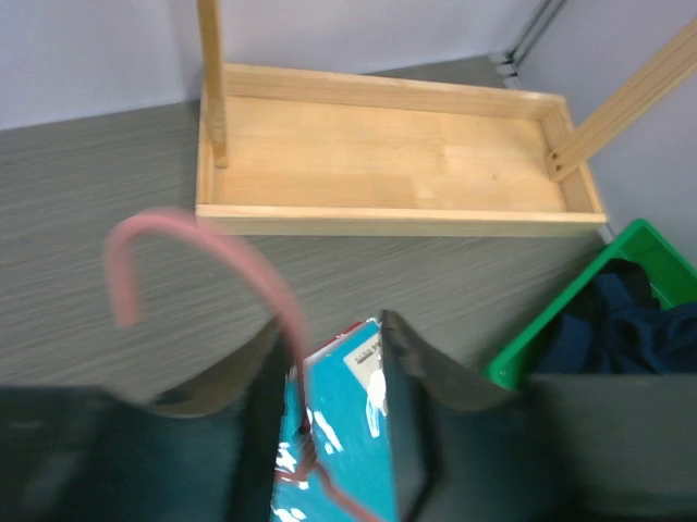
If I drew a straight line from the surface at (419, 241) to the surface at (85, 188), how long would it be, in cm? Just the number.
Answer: 44
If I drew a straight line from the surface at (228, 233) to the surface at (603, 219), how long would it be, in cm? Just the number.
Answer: 53
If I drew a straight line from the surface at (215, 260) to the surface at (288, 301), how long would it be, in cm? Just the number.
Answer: 10
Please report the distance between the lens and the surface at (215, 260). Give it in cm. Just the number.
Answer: 52
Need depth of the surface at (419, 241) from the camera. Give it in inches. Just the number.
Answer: 23
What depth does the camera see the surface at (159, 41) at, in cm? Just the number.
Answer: 52
